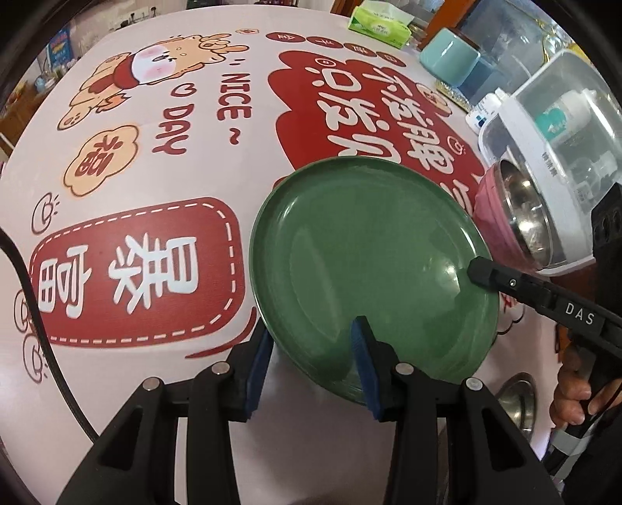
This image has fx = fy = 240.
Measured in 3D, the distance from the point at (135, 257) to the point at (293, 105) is 7.7 inches.
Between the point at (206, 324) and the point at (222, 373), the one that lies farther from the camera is the point at (206, 324).
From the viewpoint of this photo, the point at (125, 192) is 5.4 inches away.
